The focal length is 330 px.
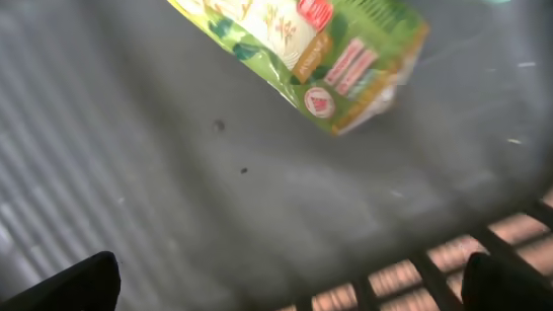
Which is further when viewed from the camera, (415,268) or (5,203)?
(5,203)

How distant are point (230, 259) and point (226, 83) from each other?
111mm

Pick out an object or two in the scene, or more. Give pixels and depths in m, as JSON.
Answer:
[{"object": "green printed carton", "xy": [299, 44], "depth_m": 0.143}]

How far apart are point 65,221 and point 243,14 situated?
0.17 metres

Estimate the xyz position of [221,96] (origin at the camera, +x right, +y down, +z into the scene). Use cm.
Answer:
(-3.2, -3.4, 19.1)

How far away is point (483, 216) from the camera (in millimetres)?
186

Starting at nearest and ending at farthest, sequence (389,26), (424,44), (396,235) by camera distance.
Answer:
1. (389,26)
2. (424,44)
3. (396,235)

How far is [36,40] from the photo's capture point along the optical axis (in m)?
0.19

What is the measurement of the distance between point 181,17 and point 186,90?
0.129ft

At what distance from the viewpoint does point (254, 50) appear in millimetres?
158

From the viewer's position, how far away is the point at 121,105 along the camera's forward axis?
19.5 centimetres

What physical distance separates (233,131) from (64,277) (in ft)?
0.42

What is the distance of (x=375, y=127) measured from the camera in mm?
189

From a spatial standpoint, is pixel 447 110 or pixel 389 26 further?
pixel 447 110

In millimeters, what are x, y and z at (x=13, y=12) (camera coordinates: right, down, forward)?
(-146, -79, 184)

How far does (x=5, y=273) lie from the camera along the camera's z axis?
0.22 meters

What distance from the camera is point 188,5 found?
157 mm

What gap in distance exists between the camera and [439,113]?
0.18 metres
